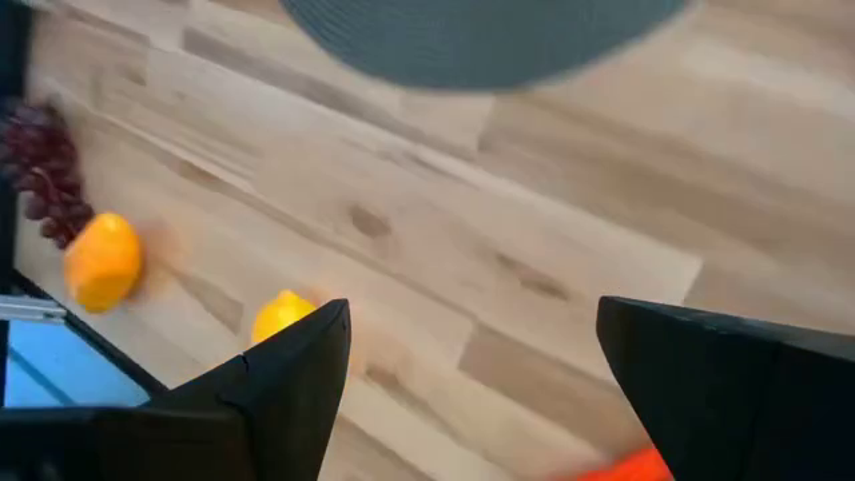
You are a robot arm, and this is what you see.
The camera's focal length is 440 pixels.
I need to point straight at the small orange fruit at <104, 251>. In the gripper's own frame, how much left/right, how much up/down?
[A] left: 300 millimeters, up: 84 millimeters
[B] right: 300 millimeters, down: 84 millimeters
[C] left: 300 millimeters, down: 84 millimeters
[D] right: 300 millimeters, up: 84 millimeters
C
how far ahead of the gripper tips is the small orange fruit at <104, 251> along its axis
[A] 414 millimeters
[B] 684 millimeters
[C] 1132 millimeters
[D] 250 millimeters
D
